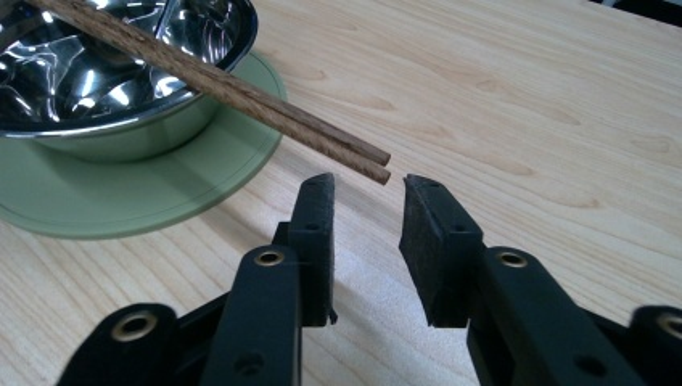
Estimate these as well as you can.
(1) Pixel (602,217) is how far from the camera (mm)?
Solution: 166 mm
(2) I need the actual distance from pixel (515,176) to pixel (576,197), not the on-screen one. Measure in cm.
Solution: 3.0 cm
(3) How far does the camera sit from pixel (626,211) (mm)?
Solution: 168 mm
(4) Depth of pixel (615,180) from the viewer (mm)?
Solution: 180 mm
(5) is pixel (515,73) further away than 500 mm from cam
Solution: no
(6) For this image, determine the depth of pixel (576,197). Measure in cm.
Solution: 17.2 cm
